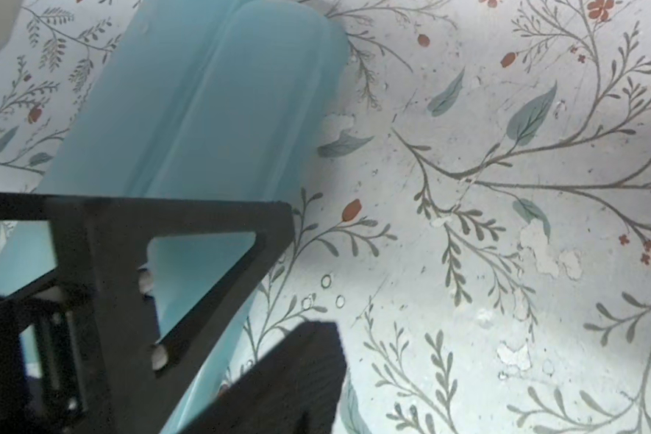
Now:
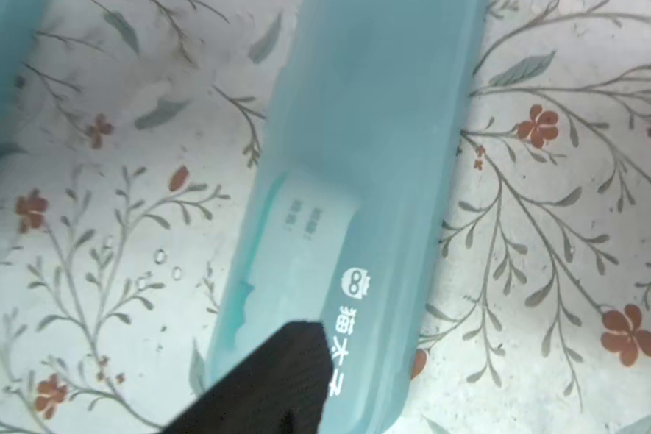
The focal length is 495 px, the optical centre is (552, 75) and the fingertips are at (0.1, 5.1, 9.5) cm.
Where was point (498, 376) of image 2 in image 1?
out of view
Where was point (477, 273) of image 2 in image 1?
[637, 371]
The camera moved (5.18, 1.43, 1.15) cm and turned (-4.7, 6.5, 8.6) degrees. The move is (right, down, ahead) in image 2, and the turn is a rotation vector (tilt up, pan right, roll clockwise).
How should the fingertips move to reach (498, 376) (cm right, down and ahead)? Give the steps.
Same point in image 1: out of view, so can't triangulate
Depth by eye ≈ 17.6 cm
Right of the camera ≈ -1.9 cm
Down from the camera ≈ 10.0 cm
Offset = (right, down, depth) - fingertips = (-1.9, 10.0, 17.6) - (0.1, 5.1, 9.5) = (-2.0, 4.9, 8.1) cm
If I closed now, would that point be between the fingertips? no
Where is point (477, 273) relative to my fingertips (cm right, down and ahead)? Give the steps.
Same point in image 1: (637, 371)
Lens distortion: small
With the camera's turn undone = (637, 371) rotated by (4.7, -6.5, -8.6) degrees = (615, 303)
Shift in x = 615 - 477 = 138 px
Pixels from centre = 615 - 552 = 63 px
Depth = (focal length × move right - pixels from centre × move ahead) / shift = (495 × 5.18 - 63 × 1.15) / 138 = (2564.1 - 72.45) / 138 = 2491.65 / 138 = 18.1 cm
Right of the camera ≈ -2.7 cm
Down from the camera ≈ 6.7 cm
Offset = (right, down, depth) - fingertips = (-2.7, 6.7, 18.1) - (0.1, 5.1, 9.5) = (-2.8, 1.6, 8.6) cm
If I closed now, would that point be between the fingertips? no
